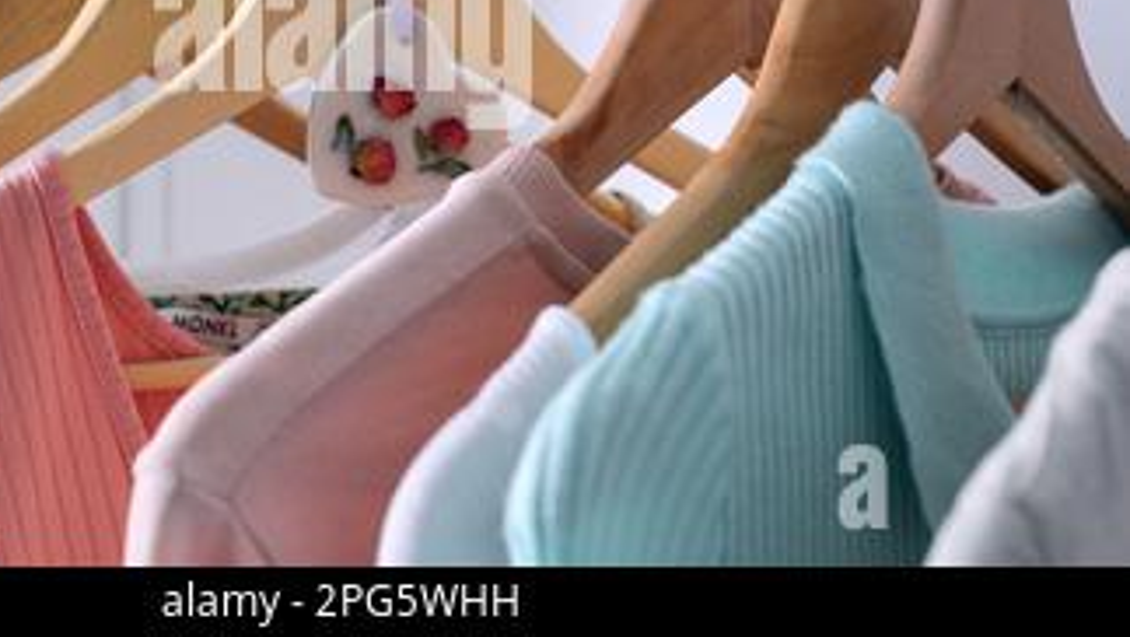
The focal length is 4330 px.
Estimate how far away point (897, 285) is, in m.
1.15
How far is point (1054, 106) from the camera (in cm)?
127.4
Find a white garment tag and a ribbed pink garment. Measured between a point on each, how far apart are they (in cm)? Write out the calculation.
White garment tag: at (400, 117), depth ≈ 147.5 cm
Ribbed pink garment: at (40, 369), depth ≈ 139.3 cm
Difference in the image plane ≈ 14.2 cm
Depth difference = 147.5 − 139.3 = 8.2 cm
Straight-line distance = √(difference in the image plane² + depth difference²) = √(14.2² + 8.2²) = 16.4 cm
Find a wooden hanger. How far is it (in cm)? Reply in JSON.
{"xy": [159, 113], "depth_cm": 138.7}
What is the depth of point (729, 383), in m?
1.10
